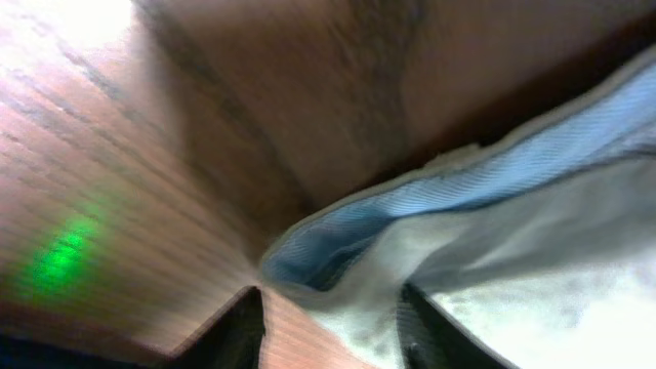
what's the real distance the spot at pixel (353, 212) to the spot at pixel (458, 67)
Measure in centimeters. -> 3.4 cm
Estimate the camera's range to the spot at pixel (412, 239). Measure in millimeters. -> 76 mm
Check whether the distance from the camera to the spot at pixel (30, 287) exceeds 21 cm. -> No
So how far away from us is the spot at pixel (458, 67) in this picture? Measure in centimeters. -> 5.0 cm
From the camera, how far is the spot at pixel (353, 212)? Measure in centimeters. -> 7.0 cm
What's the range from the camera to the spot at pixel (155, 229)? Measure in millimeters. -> 75 mm
